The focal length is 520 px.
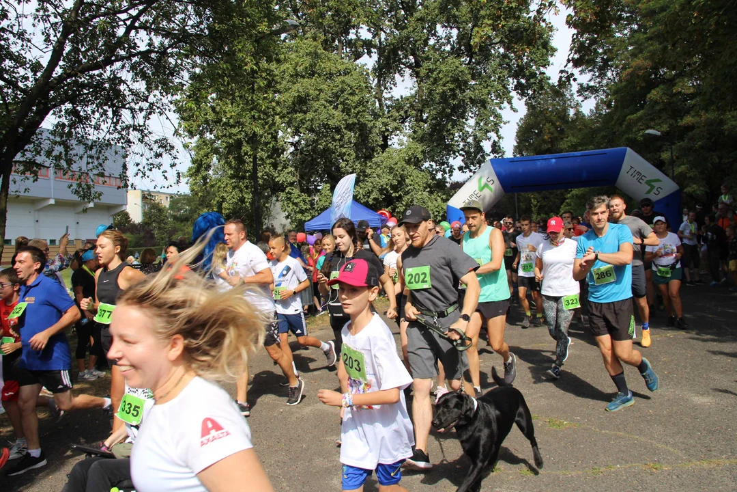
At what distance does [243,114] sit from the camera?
11.5m

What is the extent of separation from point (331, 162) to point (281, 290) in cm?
1840

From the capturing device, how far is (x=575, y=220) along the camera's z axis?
1235 cm

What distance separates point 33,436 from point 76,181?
28.8 ft

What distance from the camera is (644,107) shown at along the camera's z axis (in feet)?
84.1

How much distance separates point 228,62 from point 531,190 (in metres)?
7.98

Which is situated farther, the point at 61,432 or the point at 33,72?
the point at 33,72

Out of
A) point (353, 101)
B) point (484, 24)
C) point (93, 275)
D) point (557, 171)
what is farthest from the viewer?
point (353, 101)

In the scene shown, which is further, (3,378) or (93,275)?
(93,275)

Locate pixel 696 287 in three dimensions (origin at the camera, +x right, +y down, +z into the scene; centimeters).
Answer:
(890, 112, 1412)

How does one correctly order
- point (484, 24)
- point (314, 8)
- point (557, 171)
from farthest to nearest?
point (314, 8)
point (557, 171)
point (484, 24)

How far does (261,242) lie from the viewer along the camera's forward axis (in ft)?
32.2

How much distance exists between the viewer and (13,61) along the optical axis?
9.41 meters

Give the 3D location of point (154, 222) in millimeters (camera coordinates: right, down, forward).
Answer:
(-29794, -3279, 72500)

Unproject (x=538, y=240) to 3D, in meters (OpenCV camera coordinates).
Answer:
(3.21, -0.11, 9.84)

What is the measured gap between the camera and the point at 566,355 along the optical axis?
6465mm

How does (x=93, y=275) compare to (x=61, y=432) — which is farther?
(x=93, y=275)

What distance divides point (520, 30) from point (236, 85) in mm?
6127

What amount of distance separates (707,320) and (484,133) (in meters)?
16.3

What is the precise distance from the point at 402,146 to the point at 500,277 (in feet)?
65.3

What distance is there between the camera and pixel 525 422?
4.11m

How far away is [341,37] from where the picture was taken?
2725 centimetres

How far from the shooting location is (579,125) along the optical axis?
129 ft
